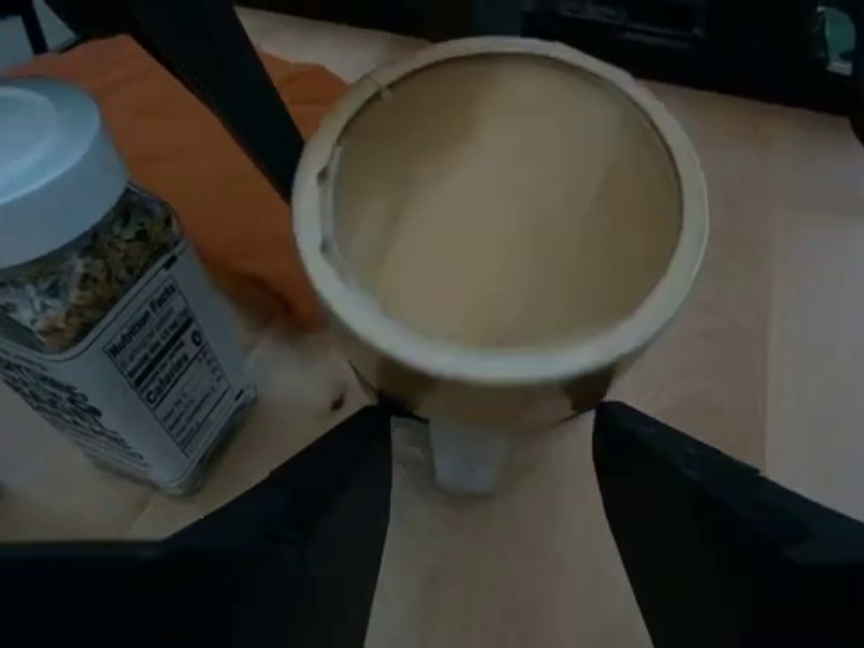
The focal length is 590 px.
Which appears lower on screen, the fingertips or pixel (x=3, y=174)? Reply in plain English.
In the frame, the fingertips appear lower than pixel (x=3, y=174).

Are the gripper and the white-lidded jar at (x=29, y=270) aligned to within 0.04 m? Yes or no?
no

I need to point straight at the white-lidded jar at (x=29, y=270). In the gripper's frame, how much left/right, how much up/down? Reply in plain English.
The alignment correction needed for the white-lidded jar at (x=29, y=270) in the tool frame is 0.086 m left and 0.028 m up.

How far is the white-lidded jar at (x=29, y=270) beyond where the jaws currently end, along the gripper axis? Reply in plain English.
The approach-axis offset between the TCP and the white-lidded jar at (x=29, y=270) is 0.008 m.

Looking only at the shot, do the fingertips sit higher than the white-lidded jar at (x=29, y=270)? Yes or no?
No.

